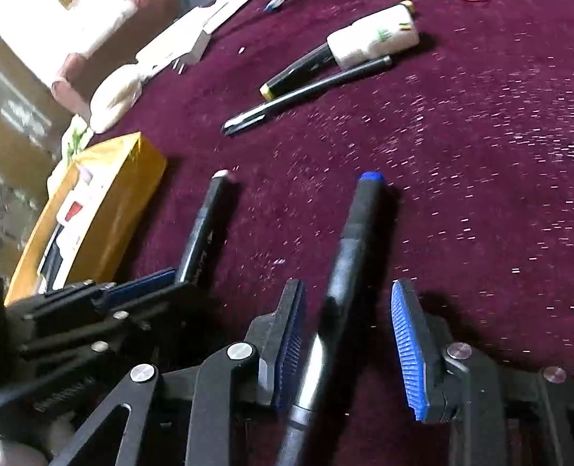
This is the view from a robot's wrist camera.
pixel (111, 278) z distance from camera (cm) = 24.7
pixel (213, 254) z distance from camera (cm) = 19.9
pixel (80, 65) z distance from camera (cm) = 112.6
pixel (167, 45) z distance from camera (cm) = 52.8
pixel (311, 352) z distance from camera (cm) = 12.6
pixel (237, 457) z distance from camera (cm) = 5.0
